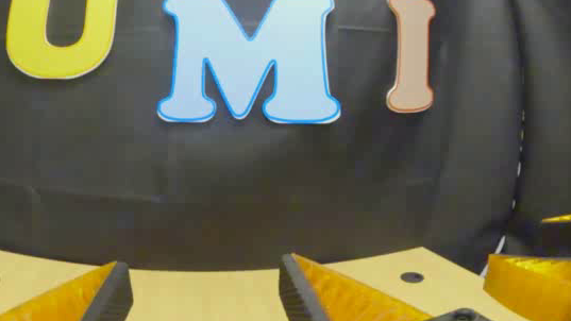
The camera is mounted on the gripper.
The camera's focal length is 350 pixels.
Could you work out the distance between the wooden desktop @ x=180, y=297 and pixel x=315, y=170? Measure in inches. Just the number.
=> 16.1
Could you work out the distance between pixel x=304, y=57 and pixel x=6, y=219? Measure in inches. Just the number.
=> 31.0
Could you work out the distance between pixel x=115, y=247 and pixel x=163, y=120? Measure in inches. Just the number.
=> 13.1
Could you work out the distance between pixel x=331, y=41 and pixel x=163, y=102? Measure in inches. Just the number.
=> 15.3
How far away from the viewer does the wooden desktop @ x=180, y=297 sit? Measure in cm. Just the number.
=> 61.4
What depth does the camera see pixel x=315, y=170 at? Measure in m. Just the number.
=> 0.737
